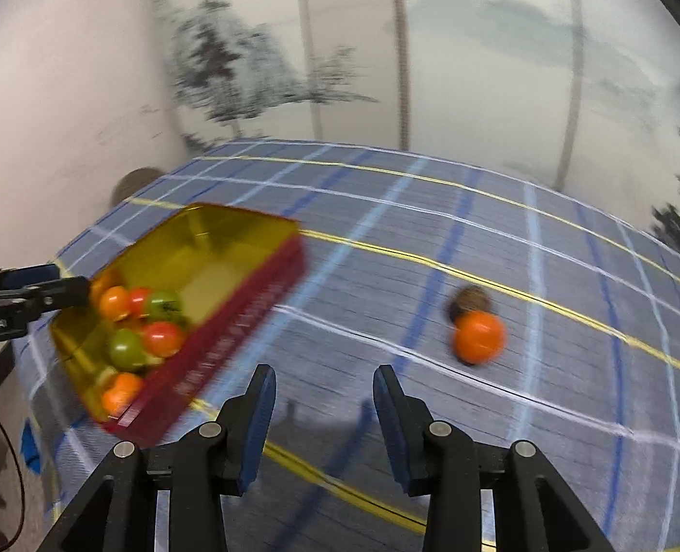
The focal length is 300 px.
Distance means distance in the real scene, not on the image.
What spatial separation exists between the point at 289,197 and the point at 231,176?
0.597 feet

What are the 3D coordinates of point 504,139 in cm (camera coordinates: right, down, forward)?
(46.8, -39.2, 68.5)

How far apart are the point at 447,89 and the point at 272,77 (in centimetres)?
79.7

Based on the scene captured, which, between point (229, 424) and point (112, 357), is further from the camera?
point (112, 357)

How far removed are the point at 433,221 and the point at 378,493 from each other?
11.77 inches

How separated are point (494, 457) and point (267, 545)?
0.139 m

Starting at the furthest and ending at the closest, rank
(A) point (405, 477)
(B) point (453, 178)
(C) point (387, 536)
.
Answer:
(B) point (453, 178)
(C) point (387, 536)
(A) point (405, 477)

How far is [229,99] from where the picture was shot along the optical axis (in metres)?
1.237

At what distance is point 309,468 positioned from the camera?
15.1 cm

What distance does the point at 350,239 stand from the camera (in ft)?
1.068

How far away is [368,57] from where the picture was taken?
0.760 m

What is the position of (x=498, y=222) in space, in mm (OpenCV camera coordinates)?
(208, -72, 346)

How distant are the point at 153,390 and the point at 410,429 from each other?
6.20 inches

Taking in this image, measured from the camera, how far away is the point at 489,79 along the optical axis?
1.951ft

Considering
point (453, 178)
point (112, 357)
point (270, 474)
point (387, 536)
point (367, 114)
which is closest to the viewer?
point (387, 536)

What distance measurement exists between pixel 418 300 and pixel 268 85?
129.0 centimetres

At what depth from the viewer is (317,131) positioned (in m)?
1.174

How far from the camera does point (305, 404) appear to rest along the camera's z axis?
0.605 ft

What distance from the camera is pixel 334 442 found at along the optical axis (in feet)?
0.537

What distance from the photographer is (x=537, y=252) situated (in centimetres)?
29.6

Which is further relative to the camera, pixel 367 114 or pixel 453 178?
pixel 367 114

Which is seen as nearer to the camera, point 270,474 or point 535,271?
point 270,474

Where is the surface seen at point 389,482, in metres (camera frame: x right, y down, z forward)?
(0.031, 0.120, 0.142)
